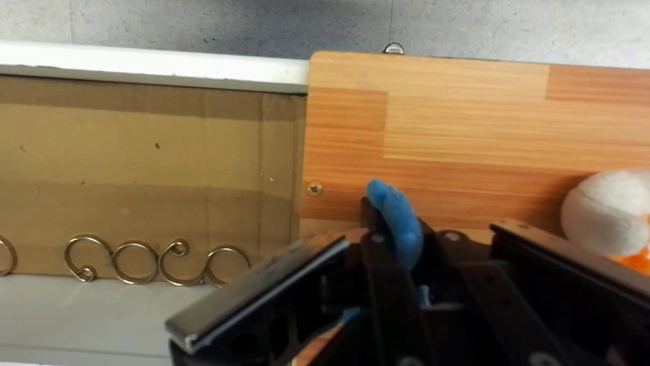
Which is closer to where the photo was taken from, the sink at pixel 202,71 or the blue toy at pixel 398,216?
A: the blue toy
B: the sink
A
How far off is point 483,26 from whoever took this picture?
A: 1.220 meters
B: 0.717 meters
B
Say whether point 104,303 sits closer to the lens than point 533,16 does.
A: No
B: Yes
B
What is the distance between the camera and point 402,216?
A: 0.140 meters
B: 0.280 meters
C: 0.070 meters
A
